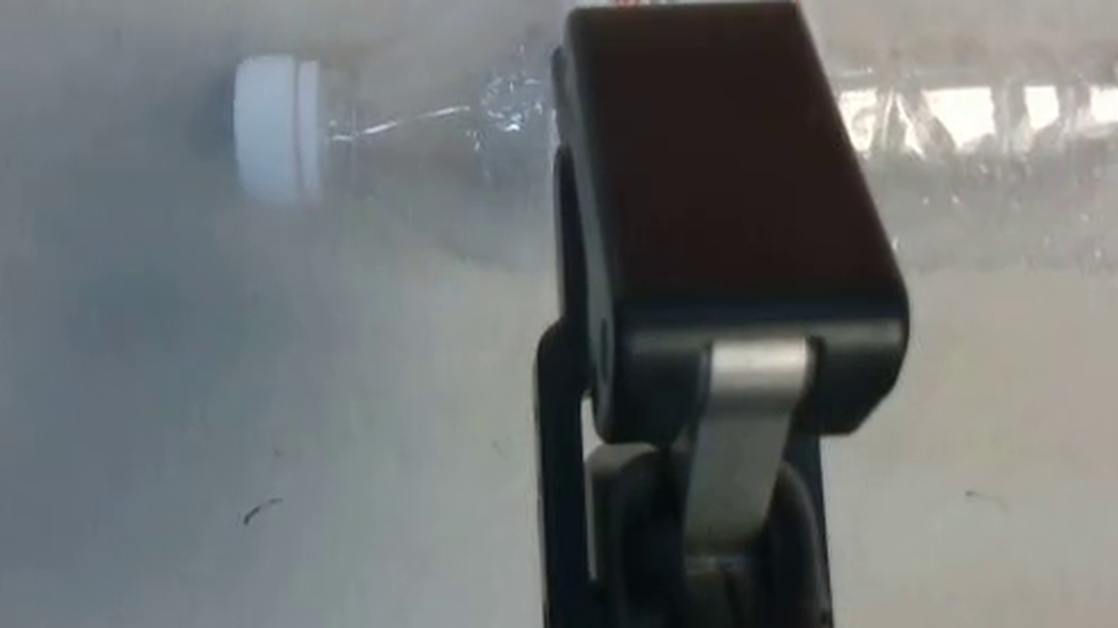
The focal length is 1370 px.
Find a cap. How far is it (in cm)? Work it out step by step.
Location: (280, 89)
Edges: (277, 55), (277, 202)
Size in the image = 202 - 55 = 147 px
Actual size ≈ 3.1 cm
Depth = focal length · actual size / size in the image = 1370 · 3.1 / 147 = 28.9 cm
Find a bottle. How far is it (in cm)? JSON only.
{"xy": [994, 87], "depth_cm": 27.8}
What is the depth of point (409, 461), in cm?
42.0
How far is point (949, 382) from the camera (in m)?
0.408
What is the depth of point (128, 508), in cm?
43.0
